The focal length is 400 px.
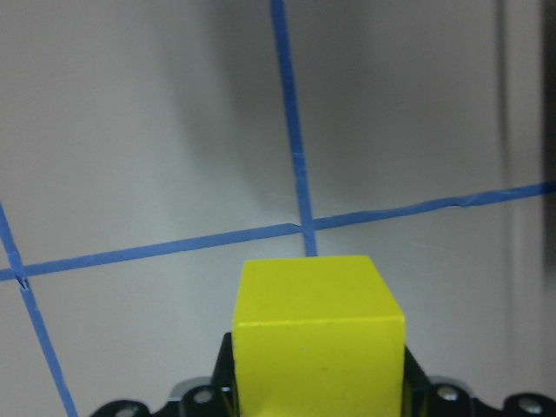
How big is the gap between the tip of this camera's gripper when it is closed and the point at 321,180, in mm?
180

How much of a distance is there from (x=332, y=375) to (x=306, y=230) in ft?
0.694

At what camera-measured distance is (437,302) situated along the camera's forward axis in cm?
35.1

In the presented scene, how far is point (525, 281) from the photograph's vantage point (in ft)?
1.143

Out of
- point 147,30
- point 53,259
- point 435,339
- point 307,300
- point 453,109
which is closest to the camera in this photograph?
point 307,300

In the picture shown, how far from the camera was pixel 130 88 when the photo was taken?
297 mm

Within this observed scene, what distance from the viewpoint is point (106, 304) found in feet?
1.126

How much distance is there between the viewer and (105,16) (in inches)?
11.14

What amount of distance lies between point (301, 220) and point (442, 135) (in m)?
0.129

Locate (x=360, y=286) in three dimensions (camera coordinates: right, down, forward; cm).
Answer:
(2.7, 2.6, 13.7)

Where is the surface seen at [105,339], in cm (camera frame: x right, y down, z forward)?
(-15.3, 11.3, 35.2)

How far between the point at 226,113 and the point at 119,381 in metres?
0.259

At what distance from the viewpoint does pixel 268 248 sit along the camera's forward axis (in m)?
0.333

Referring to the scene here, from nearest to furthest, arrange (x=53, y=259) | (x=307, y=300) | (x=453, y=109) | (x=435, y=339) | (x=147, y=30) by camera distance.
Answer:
(x=307, y=300) → (x=147, y=30) → (x=453, y=109) → (x=53, y=259) → (x=435, y=339)

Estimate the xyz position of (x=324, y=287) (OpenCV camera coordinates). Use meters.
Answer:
(0.015, 0.026, 0.136)

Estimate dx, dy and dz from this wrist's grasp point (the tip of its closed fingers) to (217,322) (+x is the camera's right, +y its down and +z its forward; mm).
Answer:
(-67, 41, 191)

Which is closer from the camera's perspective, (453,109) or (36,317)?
(453,109)

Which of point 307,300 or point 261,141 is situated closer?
point 307,300

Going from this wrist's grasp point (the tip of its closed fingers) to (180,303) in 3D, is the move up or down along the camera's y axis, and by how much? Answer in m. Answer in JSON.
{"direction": "down", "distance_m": 0.023}

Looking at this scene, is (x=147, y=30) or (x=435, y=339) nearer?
(x=147, y=30)

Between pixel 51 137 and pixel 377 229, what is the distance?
264mm

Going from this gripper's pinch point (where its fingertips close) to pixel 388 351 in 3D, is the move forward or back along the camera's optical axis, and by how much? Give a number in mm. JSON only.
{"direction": "back", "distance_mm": 39}

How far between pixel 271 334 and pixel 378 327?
3.2 cm

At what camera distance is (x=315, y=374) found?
121mm

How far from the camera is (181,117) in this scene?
0.303m

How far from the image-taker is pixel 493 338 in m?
0.363

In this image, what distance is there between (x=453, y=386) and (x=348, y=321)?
33 mm
